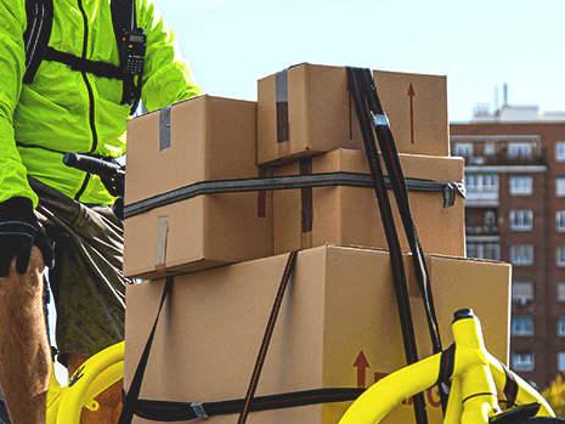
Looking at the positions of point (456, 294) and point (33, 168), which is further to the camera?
point (33, 168)

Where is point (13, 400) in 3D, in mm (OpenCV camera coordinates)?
(-855, 605, 5489)

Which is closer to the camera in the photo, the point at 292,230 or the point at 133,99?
the point at 292,230

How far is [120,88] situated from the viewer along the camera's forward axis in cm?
576

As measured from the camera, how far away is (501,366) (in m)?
4.20

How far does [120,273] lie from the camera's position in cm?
551

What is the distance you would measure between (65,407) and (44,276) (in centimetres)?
56

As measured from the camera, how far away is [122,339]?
221 inches

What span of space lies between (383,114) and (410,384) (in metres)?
0.79

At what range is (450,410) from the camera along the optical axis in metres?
4.09

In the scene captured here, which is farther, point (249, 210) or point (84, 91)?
point (84, 91)

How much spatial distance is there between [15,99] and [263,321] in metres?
1.47

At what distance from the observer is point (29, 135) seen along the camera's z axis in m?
5.58

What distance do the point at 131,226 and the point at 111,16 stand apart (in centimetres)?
110

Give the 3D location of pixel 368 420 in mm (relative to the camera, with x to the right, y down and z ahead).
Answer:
(205, 499, 4001)

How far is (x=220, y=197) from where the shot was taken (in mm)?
4532

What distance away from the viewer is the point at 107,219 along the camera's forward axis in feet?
18.4

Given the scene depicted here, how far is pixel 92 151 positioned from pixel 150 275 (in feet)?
3.40

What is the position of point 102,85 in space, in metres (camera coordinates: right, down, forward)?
(-0.60, -0.42, 5.73)

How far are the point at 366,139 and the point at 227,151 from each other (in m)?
0.39

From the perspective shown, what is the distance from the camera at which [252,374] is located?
14.5 feet
